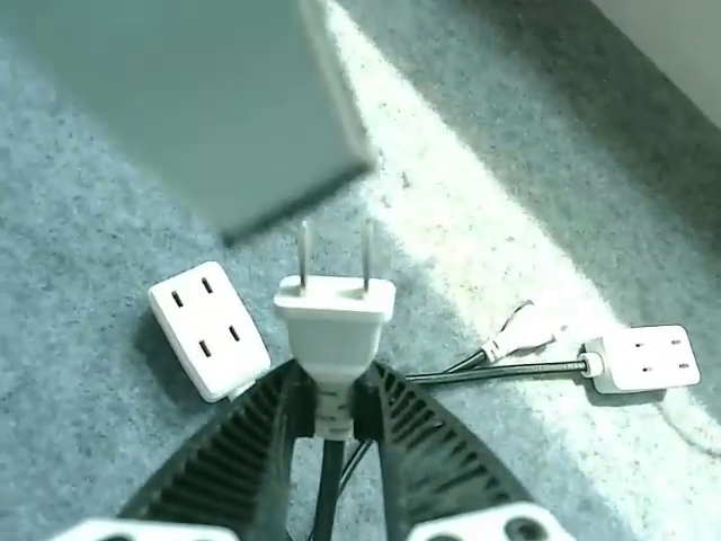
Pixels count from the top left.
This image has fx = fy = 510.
Along the camera's viewing axis, the white two-prong plug located at <334, 316> is 10 cm out.
The range from the camera to the white outlet block located at <208, 329> is 19 cm.
Seen from the camera, the spot at <655, 302> lies at a depth of 29 cm.
In this image, the depth of the spot at <202, 233> is roughly 22 cm.
The depth at the spot at <690, 390> is 27 cm.
